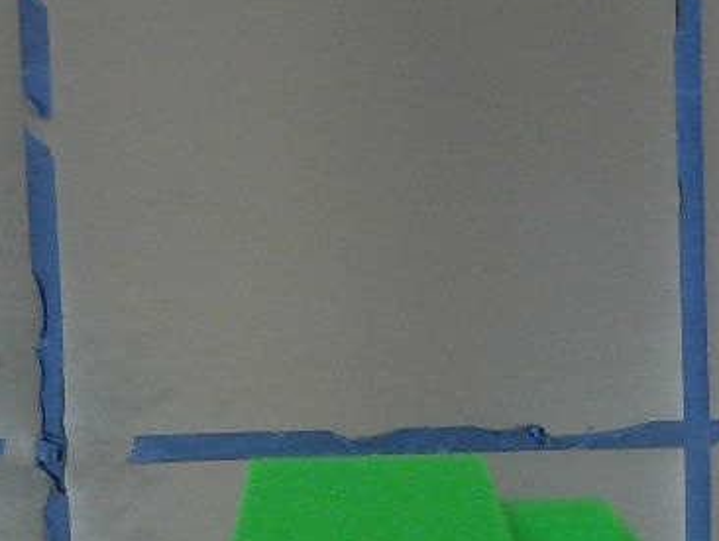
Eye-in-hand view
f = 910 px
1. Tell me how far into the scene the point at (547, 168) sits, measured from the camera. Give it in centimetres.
33.8
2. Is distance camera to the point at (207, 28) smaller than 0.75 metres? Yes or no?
yes
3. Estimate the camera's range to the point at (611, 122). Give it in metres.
0.339
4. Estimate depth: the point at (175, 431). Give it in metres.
0.332
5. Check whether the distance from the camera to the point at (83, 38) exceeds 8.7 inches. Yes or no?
yes
